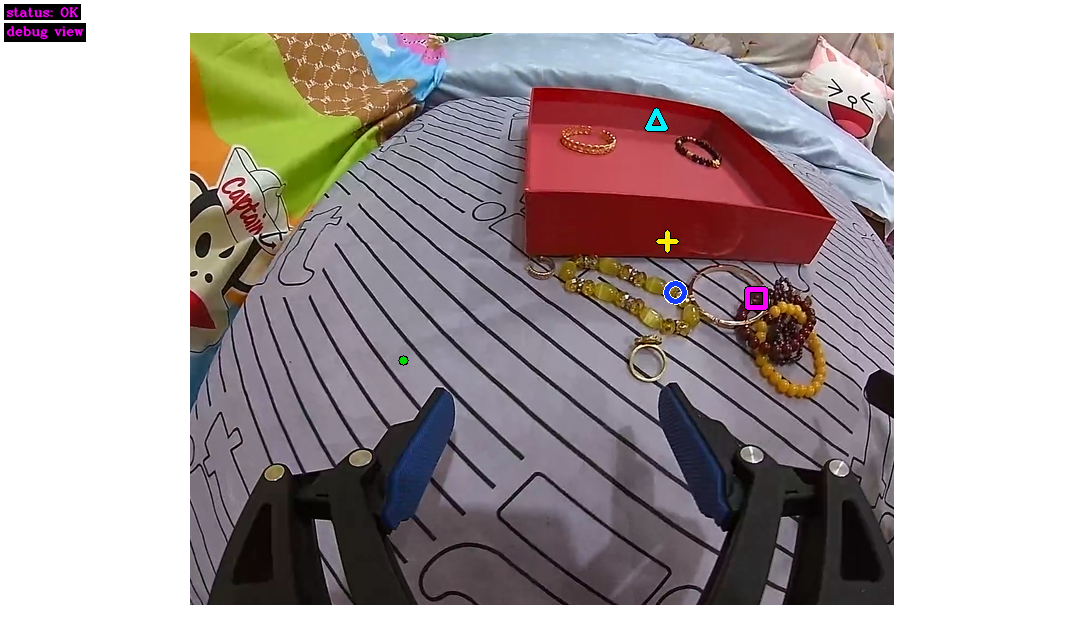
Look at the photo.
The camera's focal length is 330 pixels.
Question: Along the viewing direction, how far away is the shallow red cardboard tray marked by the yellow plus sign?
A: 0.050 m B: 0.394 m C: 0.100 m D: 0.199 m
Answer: D

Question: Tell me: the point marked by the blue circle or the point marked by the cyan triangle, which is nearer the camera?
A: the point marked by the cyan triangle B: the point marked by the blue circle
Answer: B

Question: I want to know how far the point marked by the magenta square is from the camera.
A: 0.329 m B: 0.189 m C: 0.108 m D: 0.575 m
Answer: B

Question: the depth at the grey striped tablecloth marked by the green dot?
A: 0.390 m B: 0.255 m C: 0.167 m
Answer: C

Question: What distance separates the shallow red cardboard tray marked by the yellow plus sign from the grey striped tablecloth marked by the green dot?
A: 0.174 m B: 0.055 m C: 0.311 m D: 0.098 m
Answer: A

